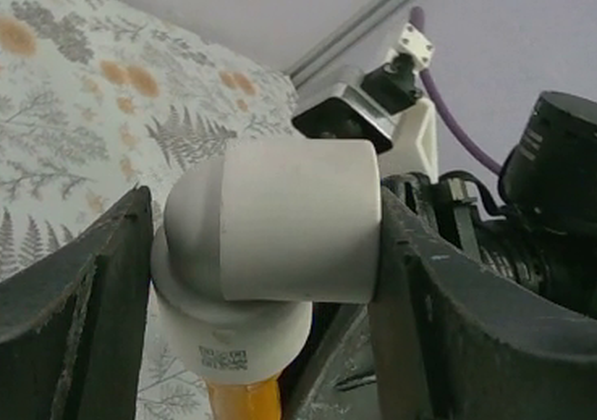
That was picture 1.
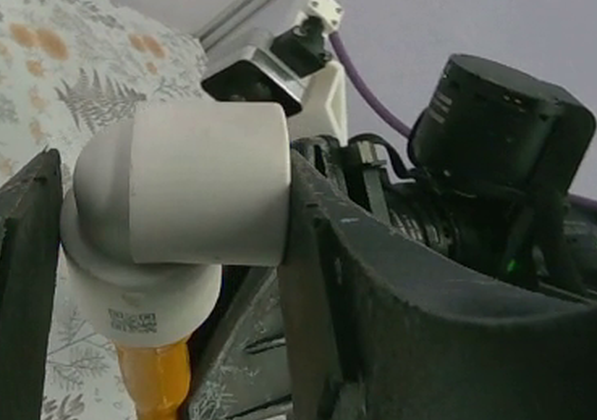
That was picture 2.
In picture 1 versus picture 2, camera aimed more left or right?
Left.
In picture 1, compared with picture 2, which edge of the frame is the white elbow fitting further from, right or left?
Left.
